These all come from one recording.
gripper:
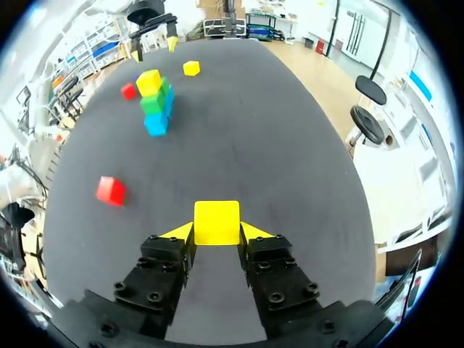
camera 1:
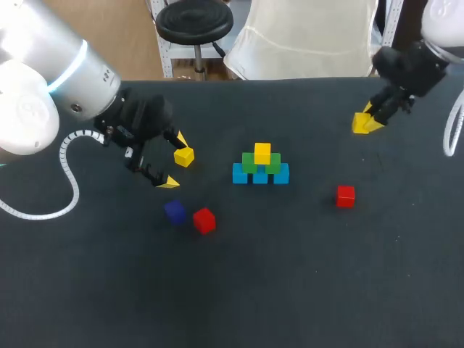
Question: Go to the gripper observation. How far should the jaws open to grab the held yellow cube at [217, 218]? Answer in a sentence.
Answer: Measured across, the held yellow cube at [217, 218] comes to 32 millimetres.

